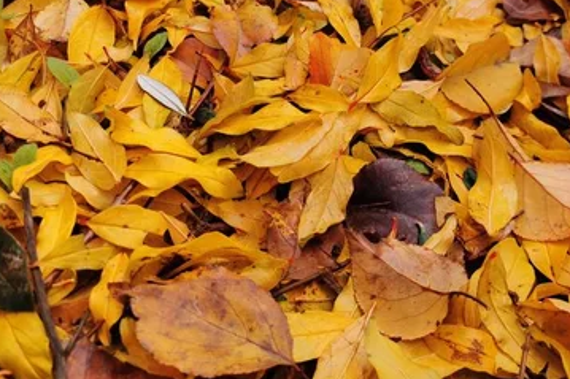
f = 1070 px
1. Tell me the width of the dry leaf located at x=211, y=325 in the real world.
4.6 cm.
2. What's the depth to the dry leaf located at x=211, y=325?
47.0 cm.
